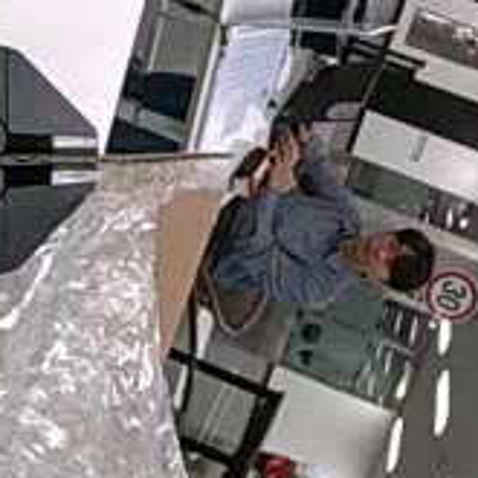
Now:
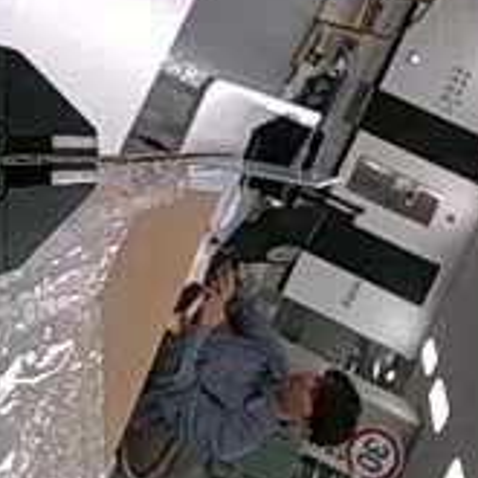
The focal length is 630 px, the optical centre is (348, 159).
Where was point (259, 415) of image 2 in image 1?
[338, 269]
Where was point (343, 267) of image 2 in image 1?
[408, 123]
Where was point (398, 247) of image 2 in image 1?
[463, 98]
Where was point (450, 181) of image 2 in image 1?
out of view
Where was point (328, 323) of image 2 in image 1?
[399, 177]
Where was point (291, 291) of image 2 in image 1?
[359, 150]
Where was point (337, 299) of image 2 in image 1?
[406, 155]
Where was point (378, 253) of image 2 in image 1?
[442, 106]
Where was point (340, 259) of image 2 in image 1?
[404, 115]
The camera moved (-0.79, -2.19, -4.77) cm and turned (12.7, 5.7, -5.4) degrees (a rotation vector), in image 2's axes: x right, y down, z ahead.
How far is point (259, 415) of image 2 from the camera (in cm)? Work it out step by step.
Same point in image 1: (338, 269)
Lens distortion: small
Corrected for the turn = (338, 269) rotated by (-12.7, -5.7, 5.4) degrees = (254, 418)
Disparity in x = 254 - 259 = -5 px, too small to triangulate
Estimated depth ~ 190.5 cm
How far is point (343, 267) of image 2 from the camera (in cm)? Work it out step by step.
Same point in image 1: (408, 123)
Lens distortion: small
Corrected for the turn = (408, 123) rotated by (-12.7, -5.7, 5.4) degrees = (342, 266)
Disparity in x = 342 - 343 = -1 px, too small to triangulate
Estimated depth ~ 837.6 cm
